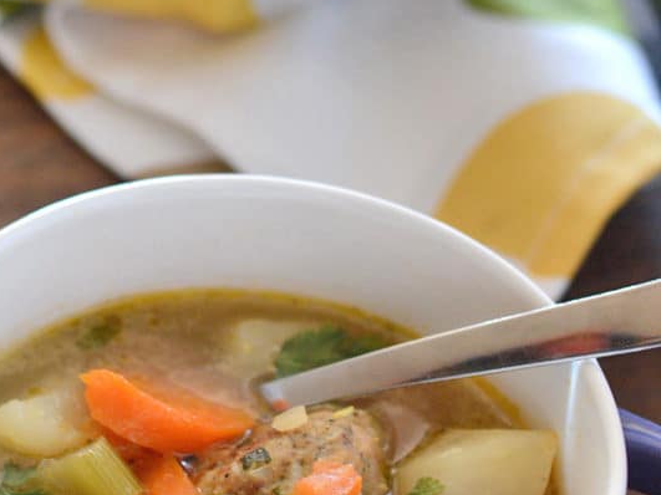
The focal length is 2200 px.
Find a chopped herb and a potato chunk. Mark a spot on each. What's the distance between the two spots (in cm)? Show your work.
Chopped herb: at (321, 348), depth ≈ 44.7 cm
Potato chunk: at (486, 470), depth ≈ 41.8 cm
Offset in the image plane ≈ 3.9 cm
Depth offset = 44.7 − 41.8 = 2.9 cm
Total distance = √(offset in the image plane² + depth offset²) = √(3.9² + 2.9²) = 4.9 cm
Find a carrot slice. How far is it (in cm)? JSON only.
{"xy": [159, 413], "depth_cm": 42.2}
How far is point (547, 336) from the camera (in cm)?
39.4
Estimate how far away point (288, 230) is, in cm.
43.9
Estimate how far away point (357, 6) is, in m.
0.580
